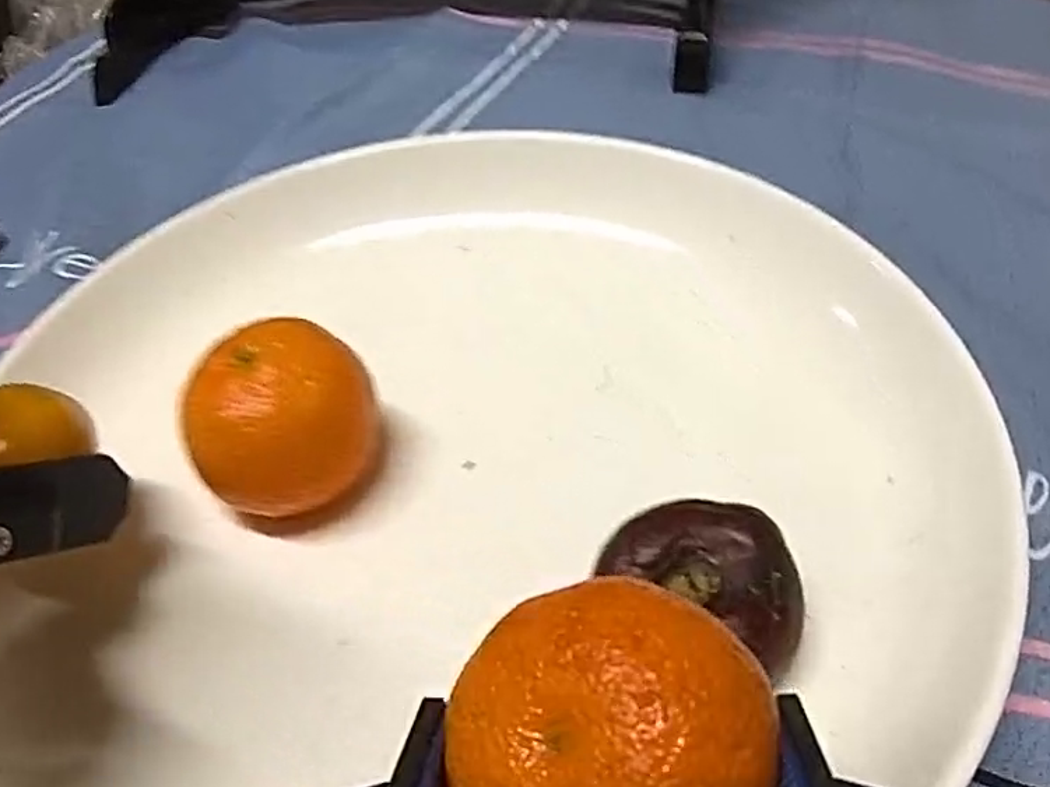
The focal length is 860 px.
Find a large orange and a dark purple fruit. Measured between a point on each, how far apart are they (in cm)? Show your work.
Large orange: at (608, 735), depth ~ 9.3 cm
Dark purple fruit: at (709, 552), depth ~ 15.8 cm
Difference in the image plane ~ 2.5 cm
Depth difference = 15.8 - 9.3 = 6.5 cm
Straight-line distance = sqrt(difference in the image plane**2 + depth difference**2) = sqrt(2.5**2 + 6.5**2) = 7.0 cm
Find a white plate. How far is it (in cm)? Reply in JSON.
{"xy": [593, 331], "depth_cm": 23.0}
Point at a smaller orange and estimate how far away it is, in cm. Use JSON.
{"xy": [10, 427], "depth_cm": 15.0}
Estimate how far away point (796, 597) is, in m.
0.159
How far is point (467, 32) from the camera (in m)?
0.406
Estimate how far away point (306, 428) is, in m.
0.173
